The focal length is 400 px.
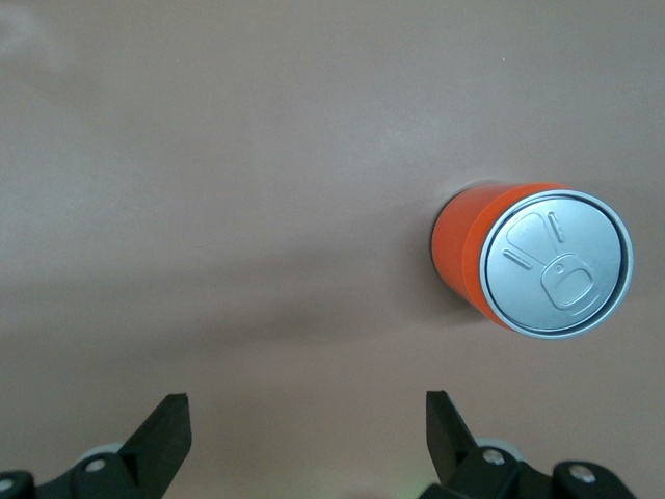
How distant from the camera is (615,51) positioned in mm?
579

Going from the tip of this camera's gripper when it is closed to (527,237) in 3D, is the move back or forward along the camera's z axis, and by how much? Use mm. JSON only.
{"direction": "forward", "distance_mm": 266}

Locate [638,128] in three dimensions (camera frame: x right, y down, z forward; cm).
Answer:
(45.3, -18.3, 59.5)

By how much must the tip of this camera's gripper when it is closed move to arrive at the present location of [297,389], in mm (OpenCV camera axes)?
(-52, 173, 514)

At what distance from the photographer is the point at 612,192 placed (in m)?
0.612

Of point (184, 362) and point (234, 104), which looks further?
point (184, 362)

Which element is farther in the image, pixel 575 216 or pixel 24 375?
pixel 24 375

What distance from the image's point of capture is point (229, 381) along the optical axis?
2.222ft

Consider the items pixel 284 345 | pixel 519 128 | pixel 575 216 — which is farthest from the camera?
pixel 284 345

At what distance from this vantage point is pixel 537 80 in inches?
23.17

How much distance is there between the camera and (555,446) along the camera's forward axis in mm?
682

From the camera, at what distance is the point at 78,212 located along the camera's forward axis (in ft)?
2.090

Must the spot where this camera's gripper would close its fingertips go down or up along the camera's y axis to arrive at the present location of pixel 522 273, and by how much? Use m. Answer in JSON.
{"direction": "up", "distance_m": 0.035}

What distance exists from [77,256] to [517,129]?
721mm

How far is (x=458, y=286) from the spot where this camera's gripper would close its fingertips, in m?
0.400

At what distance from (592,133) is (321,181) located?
0.414m

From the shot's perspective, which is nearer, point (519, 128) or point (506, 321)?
point (506, 321)

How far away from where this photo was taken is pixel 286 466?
703 millimetres

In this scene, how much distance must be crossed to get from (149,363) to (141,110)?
1.344ft

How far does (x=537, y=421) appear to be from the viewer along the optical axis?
67.6 cm

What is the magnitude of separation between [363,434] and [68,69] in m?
0.748

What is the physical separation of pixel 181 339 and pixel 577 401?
26.41 inches

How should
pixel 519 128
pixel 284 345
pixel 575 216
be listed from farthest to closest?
1. pixel 284 345
2. pixel 519 128
3. pixel 575 216

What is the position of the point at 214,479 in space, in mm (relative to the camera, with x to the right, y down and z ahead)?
(-215, 407, 710)

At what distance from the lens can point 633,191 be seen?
0.610 m

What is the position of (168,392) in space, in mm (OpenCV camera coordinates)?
(-284, 241, 682)

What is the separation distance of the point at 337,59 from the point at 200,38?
0.674ft
